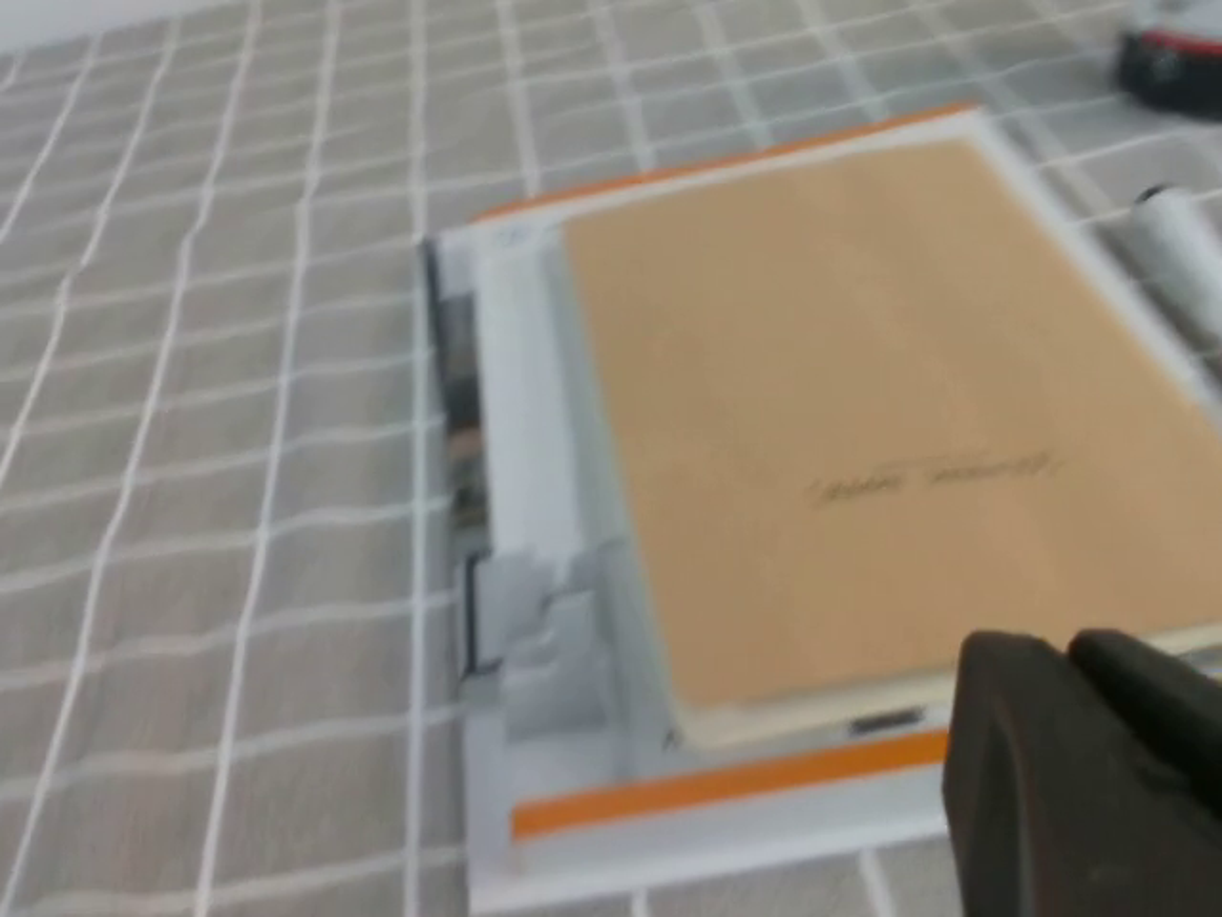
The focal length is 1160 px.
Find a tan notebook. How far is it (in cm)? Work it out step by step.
Location: (898, 440)
Edge pixels: (622, 475), (1155, 363)
Apparent span = √((1155 − 622)² + (475 − 363)²) = 545 px
Physical span ≈ 14.0 cm
Depth = focal length × physical span / apparent span = 1160 × 14.0 / 545 = 29.8 cm
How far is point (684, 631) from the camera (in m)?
0.26
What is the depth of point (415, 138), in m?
0.56
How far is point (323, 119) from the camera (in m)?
0.59
